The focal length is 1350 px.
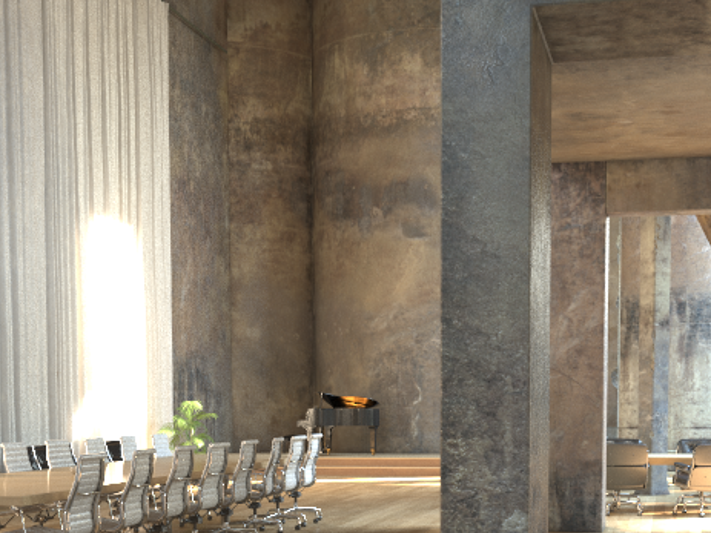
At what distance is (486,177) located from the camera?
6.80 metres

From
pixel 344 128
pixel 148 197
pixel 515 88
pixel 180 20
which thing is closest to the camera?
pixel 515 88

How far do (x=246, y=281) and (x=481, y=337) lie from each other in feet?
75.8

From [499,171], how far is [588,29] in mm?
992

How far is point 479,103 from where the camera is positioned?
22.4ft

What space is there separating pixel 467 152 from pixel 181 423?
17681 mm

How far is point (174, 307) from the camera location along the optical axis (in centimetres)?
2612

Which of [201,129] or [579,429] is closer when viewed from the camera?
[579,429]

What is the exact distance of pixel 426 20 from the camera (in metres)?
28.9

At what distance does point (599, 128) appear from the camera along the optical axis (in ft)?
41.6

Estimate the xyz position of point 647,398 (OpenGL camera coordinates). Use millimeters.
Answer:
(4326, -1938, -19961)

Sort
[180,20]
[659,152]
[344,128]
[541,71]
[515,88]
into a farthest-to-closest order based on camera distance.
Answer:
[344,128] > [180,20] > [659,152] > [541,71] > [515,88]

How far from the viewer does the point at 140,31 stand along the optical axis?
24.8 meters

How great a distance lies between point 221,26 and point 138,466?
20479 mm

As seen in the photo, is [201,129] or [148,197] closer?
[148,197]

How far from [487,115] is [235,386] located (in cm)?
2297

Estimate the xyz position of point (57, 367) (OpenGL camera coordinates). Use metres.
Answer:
(-4.52, -1.54, -20.63)

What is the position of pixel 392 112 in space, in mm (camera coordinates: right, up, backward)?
(763, 3075, -28843)

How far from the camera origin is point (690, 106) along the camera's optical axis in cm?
1182

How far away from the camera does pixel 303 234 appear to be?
30.6 m

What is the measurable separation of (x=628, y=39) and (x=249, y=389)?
74.2ft

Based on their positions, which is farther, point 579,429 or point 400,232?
point 400,232

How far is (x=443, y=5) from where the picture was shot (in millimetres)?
6927
